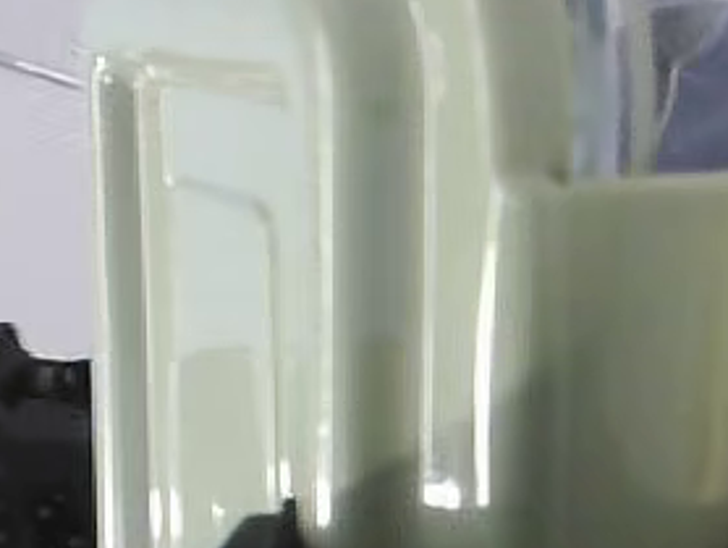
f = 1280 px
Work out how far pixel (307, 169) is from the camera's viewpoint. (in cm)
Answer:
10.4 cm
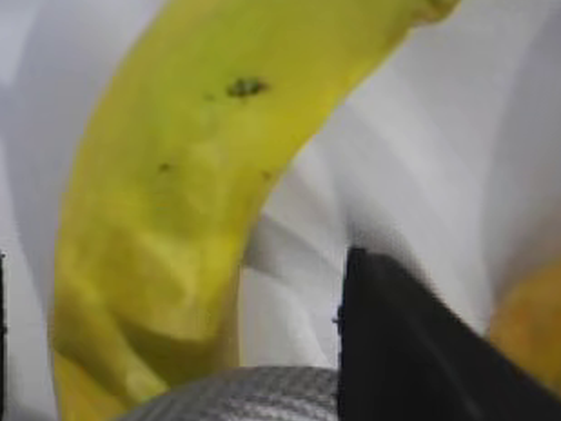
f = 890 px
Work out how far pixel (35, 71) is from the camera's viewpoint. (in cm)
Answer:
17.2 cm
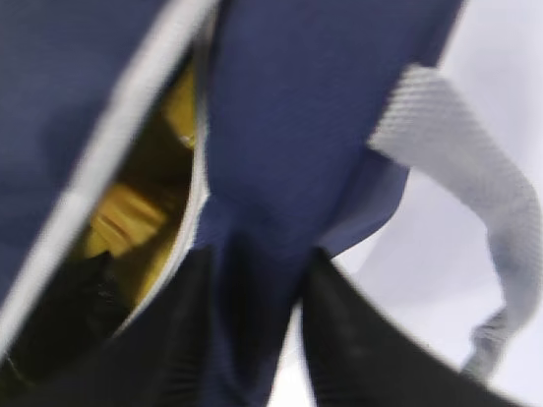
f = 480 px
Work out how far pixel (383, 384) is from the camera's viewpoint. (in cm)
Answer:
6.7 cm
